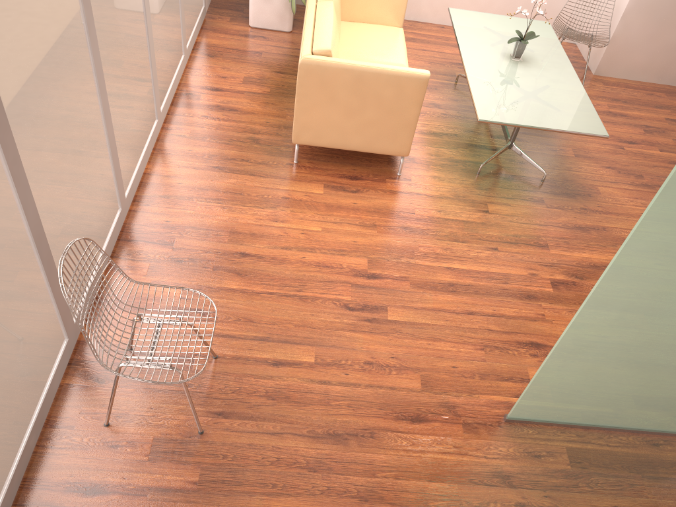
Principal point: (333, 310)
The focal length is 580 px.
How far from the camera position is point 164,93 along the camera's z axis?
4.40m

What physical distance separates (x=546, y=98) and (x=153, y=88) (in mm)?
2835

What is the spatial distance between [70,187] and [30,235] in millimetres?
462

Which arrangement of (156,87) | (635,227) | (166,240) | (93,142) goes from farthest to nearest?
(156,87) → (166,240) → (93,142) → (635,227)

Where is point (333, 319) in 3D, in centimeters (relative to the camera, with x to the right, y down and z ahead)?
(0, 6, 337)

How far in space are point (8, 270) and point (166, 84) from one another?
267cm

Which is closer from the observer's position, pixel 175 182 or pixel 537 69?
pixel 175 182

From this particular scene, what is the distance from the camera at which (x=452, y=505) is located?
2718 mm

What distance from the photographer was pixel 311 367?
3.13m

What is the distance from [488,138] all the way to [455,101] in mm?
599

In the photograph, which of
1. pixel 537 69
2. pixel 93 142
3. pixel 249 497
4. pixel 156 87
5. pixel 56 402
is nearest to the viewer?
pixel 249 497

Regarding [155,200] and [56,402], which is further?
[155,200]

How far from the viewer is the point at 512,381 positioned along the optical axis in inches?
128

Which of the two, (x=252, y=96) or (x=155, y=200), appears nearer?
(x=155, y=200)

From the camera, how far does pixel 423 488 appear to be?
2752 millimetres

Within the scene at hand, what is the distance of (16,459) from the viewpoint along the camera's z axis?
2461 mm

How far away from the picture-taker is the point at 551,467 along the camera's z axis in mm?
2917

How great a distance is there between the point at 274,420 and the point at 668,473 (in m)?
2.03

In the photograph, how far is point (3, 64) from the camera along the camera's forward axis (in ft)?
6.73

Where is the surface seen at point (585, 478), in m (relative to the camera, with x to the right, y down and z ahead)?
(1.25, 0.84, 2.90)

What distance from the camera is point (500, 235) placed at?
407 cm

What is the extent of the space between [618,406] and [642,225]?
1237mm

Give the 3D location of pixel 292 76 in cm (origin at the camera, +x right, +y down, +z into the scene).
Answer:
(-36, -207, 517)
